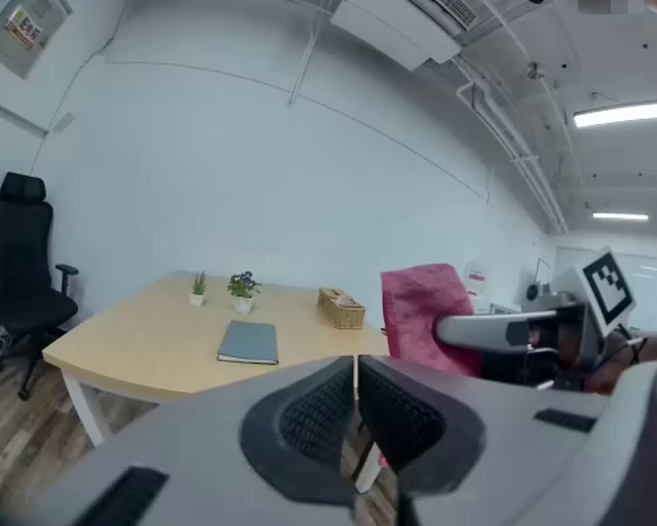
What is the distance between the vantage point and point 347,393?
0.097m

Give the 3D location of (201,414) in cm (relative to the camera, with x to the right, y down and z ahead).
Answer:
(-4.5, 5.2, 5.4)

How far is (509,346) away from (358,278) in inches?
57.29

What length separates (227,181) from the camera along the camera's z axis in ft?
3.939

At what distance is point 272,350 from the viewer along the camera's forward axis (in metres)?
0.521

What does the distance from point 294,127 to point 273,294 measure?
1190 mm

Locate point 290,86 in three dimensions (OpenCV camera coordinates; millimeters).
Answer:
(-327, -1368, 1225)

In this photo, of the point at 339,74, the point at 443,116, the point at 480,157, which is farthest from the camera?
the point at 480,157

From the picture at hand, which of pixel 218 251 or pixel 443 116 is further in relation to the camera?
pixel 443 116

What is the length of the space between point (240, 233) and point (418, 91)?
7.473 feet

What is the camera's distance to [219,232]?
122.5cm

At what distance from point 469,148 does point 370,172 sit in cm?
160.8

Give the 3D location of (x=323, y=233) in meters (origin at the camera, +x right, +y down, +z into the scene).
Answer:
(-0.035, -0.212, 1.438)

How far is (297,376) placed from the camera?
3.49 inches

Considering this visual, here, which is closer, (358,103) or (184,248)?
(184,248)

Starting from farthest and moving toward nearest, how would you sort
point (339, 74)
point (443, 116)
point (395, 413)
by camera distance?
1. point (443, 116)
2. point (339, 74)
3. point (395, 413)

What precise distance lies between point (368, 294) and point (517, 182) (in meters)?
3.437

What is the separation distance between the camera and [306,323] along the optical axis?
78.7 centimetres

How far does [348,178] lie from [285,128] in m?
0.606

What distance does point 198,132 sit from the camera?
1.089 meters

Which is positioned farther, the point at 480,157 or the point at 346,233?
the point at 480,157

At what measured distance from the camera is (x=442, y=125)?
1.722 m

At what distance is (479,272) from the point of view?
193.1cm
